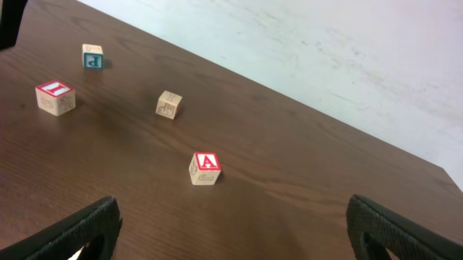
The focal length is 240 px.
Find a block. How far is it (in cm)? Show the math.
Pixel: (55, 93)
Edge pixels: (55, 81), (55, 115)
Apparent size = 115 − 81 = 34 px
Real size ≈ 4.4 cm
Distance from the camera = focal length × real size / apparent size = 240 × 4.4 / 34 = 31.1 cm
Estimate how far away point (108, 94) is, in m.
0.369
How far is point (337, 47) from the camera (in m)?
0.549
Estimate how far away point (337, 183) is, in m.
0.408
